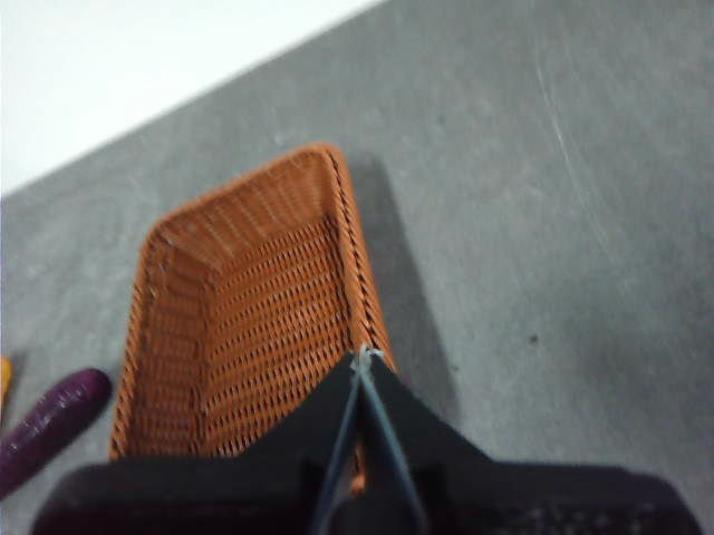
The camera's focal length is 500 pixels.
Operator: Find the depth of the basket near <257, 301>. In cm, please. Round it.
Robot: Roughly 42 centimeters
Operator: Estimate the camera's range to the surface at <546, 272>. In cm, please. Round it.
Robot: Roughly 35 centimeters
Operator: Estimate depth: the eggplant near <50, 424>. In cm, please. Round it.
Robot: Roughly 42 centimeters
Operator: what is distance of the surface at <618, 57> to the camera
In cm, please. Round it.
Robot: Roughly 43 centimeters
Operator: Could you tell me how far apart the basket near <257, 301> and the surface at <229, 60> really are, in cm? Round it.
Robot: Roughly 42 centimeters
Operator: Which sits further from the lens, the surface at <278, 117> or the surface at <208, 301>?
Robot: The surface at <278, 117>
Operator: Need the farther of the surface at <634, 352> and the surface at <344, 214> from the camera.
Robot: The surface at <344, 214>
Operator: Quick one: depth of the surface at <229, 60>, in cm? Round it.
Robot: Roughly 68 centimeters
